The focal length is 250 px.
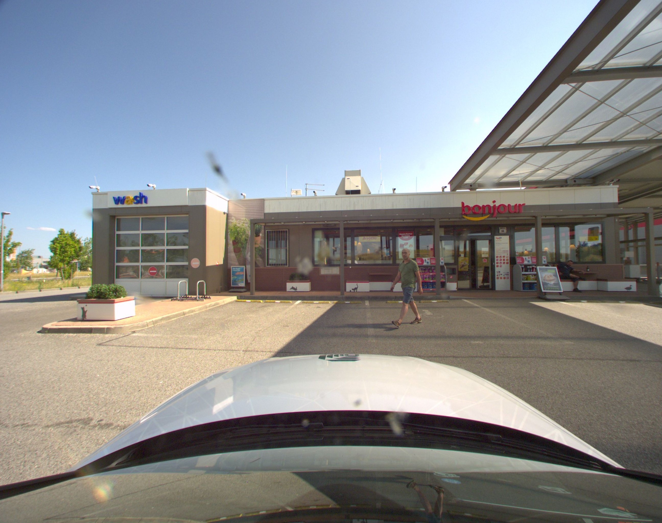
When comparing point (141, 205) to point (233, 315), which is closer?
point (233, 315)

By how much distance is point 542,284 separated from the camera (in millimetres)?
8790

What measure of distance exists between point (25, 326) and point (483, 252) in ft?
49.2

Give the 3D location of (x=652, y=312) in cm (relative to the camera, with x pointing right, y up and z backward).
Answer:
(839, -137, -655)

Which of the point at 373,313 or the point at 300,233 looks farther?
the point at 300,233

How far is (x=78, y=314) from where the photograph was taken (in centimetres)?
726

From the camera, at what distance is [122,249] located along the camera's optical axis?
35.4ft

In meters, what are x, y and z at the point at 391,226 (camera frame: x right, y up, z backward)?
(2.54, 1.52, -11.24)

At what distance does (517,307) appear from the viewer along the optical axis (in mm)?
7445

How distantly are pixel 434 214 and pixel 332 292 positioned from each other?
204 inches

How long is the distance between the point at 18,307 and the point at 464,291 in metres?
16.8

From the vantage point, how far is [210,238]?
1053cm

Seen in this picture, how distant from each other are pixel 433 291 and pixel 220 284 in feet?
30.6

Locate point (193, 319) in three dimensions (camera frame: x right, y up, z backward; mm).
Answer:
(-3709, -1535, -6447)

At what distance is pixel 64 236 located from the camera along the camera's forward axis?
24.5 m

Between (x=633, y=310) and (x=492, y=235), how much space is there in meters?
4.89

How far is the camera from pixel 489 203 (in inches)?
428

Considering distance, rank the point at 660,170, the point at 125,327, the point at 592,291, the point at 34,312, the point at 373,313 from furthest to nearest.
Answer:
the point at 660,170, the point at 592,291, the point at 34,312, the point at 373,313, the point at 125,327

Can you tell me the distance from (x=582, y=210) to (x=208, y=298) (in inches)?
613

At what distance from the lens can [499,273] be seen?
1079 centimetres

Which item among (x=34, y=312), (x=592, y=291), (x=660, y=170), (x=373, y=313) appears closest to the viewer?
(x=373, y=313)

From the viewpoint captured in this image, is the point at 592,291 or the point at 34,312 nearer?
the point at 34,312

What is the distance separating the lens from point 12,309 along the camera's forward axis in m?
8.36
